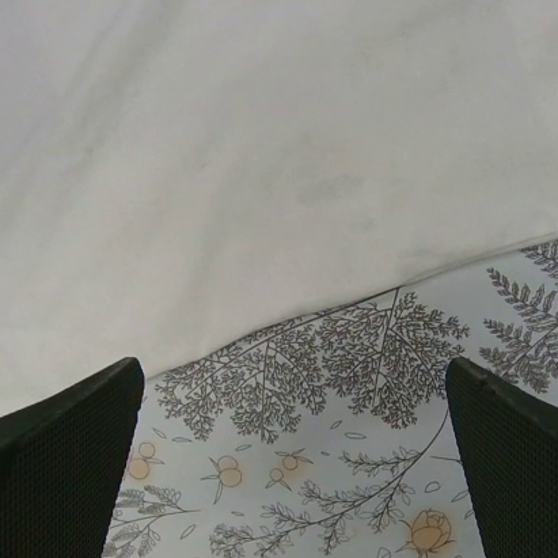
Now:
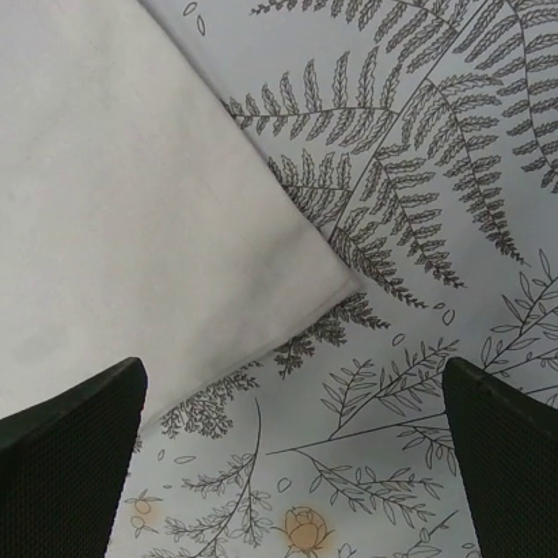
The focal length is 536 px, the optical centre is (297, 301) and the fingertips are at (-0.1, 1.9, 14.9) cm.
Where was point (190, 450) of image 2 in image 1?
[365, 429]
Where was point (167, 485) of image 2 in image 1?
[326, 452]
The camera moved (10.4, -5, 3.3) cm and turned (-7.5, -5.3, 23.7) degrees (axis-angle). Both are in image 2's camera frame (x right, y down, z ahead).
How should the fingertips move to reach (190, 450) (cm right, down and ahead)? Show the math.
Match in image 1: (365, 429)
Lens distortion: small
Without the rotation = (365, 429) rotated by (7.5, 5.3, -23.7) degrees = (445, 312)
Shift in x = 445 − 190 = 255 px
Pixels from centre = 445 − 297 = 148 px
Depth = (focal length × move right − pixels from centre × move ahead) ÷ shift = (536 × 10.4 − 148 × 3.3) ÷ 255 = (5574.4 − 488.4) ÷ 255 = 5086 ÷ 255 = 19.9 cm
Right of the camera = (x − centre x) × depth ÷ focal length = (190 − 297) × 19.9 ÷ 536 = -4.0 cm
Down from the camera = (y − centre y) × depth ÷ focal length = (450 − 301) × 19.9 ÷ 536 = 5.5 cm
From the fingertips = (right, down, depth) − fingertips = (-4.0, 5.5, 19.9) − (-0.1, 1.9, 14.9) = (-3.9, 3.6, 5.0) cm
Between the fingers? no
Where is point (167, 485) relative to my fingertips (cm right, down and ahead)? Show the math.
Match in image 1: (326, 452)
Lens distortion: small
Without the rotation = (326, 452) rotated by (7.5, 5.3, -23.7) degrees = (417, 348)
Shift in x = 417 − 167 = 250 px
Pixels from centre = 417 − 297 = 120 px
Depth = (focal length × move right − pixels from centre × move ahead) ÷ shift = (536 × 10.4 − 120 × 3.3) ÷ 250 = (5574.4 − 396) ÷ 250 = 5178.4 ÷ 250 = 20.7 cm
Right of the camera = (x − centre x) × depth ÷ focal length = (167 − 297) × 20.7 ÷ 536 = -5.0 cm
Down from the camera = (y − centre y) × depth ÷ focal length = (485 − 301) × 20.7 ÷ 536 = 7.1 cm
From the fingertips = (right, down, depth) − fingertips = (-5.0, 7.1, 20.7) − (-0.1, 1.9, 14.9) = (-4.9, 5.2, 5.8) cm
Between the fingers? no
